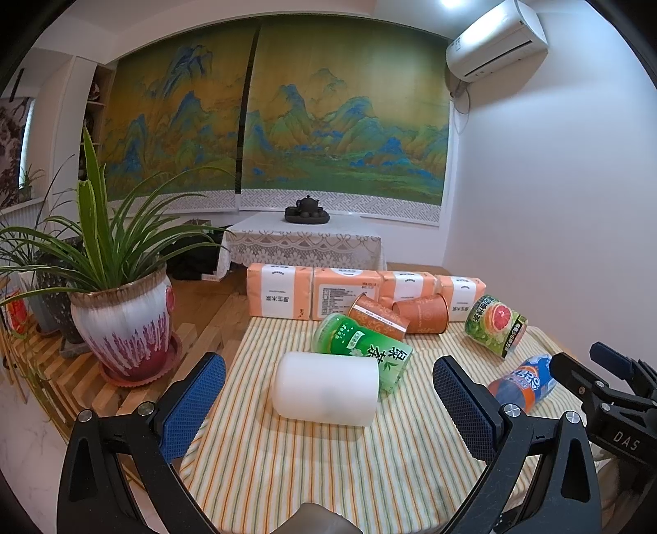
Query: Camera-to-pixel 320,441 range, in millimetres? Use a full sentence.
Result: In this image, the depth of pixel 320,441 is roughly 214 mm.
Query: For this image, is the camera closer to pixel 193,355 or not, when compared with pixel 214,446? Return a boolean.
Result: false
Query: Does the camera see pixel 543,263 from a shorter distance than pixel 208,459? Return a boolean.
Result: false
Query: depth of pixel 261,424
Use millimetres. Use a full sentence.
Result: Along the camera's viewing axis, pixel 261,424 is 225 mm out.
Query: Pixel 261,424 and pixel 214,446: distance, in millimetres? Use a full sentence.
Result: The Euclidean distance from pixel 261,424 to pixel 214,446 measures 56 mm.
